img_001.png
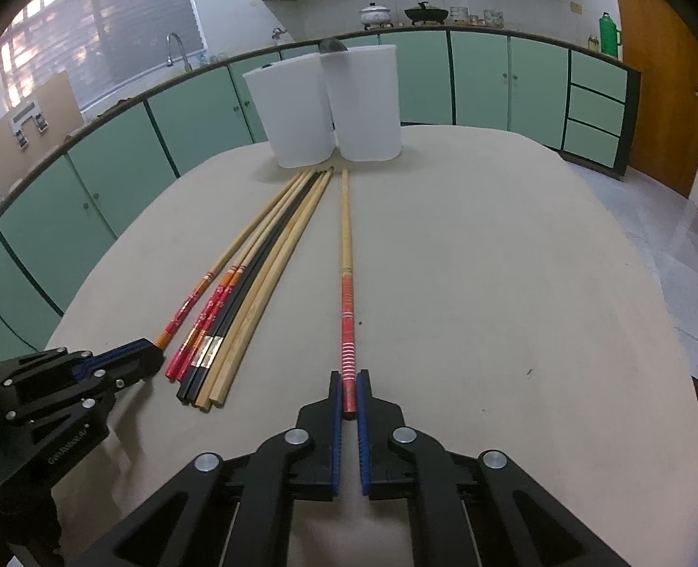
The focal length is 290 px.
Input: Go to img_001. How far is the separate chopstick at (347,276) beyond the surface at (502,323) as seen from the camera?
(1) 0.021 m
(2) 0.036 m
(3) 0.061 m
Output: 2
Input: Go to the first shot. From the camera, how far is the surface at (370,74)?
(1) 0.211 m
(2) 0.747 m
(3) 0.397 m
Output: 1
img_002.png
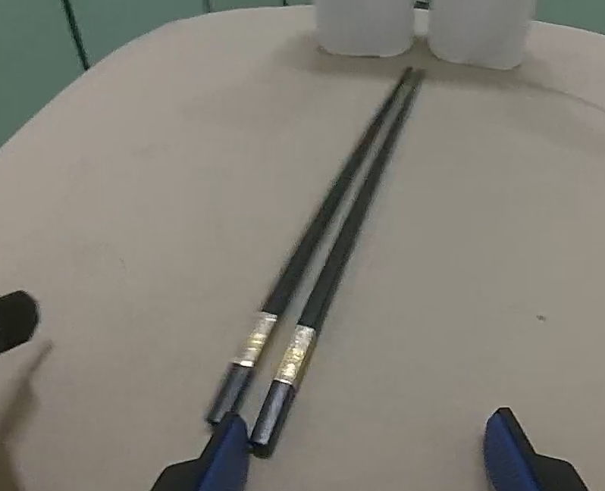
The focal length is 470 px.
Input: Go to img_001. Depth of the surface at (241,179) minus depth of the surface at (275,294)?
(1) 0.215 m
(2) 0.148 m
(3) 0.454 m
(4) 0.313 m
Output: 2
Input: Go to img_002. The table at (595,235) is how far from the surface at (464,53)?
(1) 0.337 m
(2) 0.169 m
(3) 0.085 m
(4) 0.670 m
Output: 2
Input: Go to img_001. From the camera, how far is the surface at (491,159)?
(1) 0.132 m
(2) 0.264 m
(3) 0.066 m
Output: 2
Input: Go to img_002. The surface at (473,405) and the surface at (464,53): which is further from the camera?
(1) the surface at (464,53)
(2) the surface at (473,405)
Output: 1
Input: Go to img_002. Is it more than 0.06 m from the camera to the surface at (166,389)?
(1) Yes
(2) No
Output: 1
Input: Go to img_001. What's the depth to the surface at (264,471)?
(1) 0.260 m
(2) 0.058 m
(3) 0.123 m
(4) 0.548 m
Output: 2
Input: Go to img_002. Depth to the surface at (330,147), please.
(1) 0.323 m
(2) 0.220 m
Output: 2
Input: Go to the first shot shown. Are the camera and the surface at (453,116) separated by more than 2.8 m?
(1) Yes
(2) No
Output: 2
